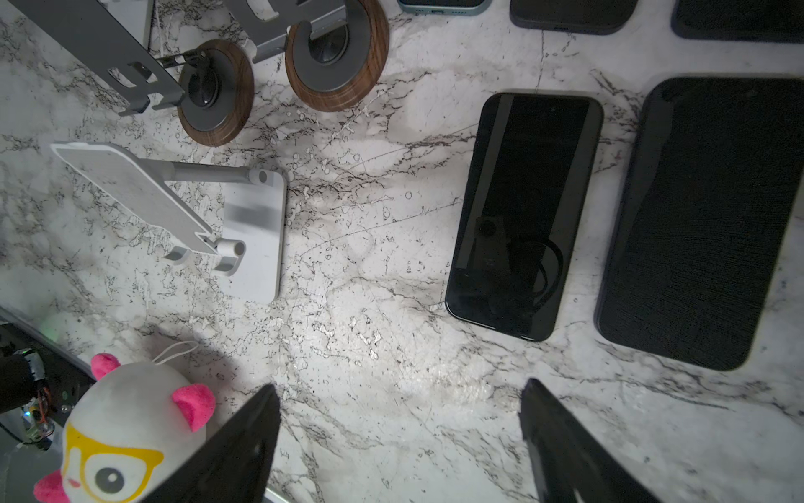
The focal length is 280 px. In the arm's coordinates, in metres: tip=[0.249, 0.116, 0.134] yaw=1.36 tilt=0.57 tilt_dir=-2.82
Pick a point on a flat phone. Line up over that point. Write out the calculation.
Flat phone: at (524, 213)
Where the gripper would land: (438, 316)
Offset right in the image: about 0.058 m
Offset up in the image: about 0.070 m
Image right, in the arm's axes = (cos(yaw), sin(yaw)) = (cos(1.36), sin(1.36)) = (0.209, 0.978)
Image up, in the arm's axes = (-sin(yaw), cos(yaw)) = (-0.978, 0.209)
Move = offset right * image right + offset up * image up = 0.058 * (0.209, 0.978) + 0.070 * (-0.978, 0.209) = (-0.056, 0.071) m
Target = tip + move = (0.249, 0.116) + (-0.056, 0.071) = (0.193, 0.187) m
Distance to move = sqrt((-0.056)^2 + 0.071^2) = 0.090 m
Lined up to begin with (within 0.02 m)? 0.090 >= 0.02, so no
